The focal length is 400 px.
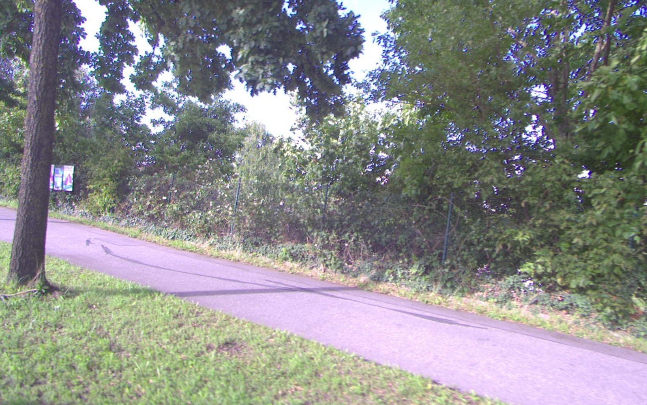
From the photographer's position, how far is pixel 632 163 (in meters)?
6.58

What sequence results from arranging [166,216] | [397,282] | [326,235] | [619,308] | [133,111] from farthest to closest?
1. [133,111]
2. [166,216]
3. [326,235]
4. [397,282]
5. [619,308]

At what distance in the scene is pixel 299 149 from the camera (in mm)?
11205

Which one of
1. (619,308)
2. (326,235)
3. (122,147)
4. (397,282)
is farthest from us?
(122,147)

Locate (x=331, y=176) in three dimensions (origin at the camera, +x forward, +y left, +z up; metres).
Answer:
(11.60, -0.23, 0.72)

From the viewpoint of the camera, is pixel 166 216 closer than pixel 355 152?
No

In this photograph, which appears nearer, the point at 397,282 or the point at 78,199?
the point at 397,282

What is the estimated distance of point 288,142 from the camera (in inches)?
468

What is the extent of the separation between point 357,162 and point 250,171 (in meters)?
37.6

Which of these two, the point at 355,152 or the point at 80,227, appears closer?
the point at 355,152

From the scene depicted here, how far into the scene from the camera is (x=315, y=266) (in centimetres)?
851

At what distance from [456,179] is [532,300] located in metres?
2.57

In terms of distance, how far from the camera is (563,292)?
638 cm

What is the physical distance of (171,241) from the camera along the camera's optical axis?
10.7 m

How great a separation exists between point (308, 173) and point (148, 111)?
812 cm

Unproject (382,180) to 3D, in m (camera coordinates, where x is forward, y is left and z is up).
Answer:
(10.89, -1.61, 0.55)

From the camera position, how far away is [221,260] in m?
9.03

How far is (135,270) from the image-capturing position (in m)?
7.18

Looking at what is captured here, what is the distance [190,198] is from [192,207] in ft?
1.16

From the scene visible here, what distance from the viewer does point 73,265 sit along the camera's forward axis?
22.9ft

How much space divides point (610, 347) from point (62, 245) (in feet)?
34.2

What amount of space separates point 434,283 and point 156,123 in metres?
11.4

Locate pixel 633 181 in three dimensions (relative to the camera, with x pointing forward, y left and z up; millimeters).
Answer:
(6085, -4667, 297)
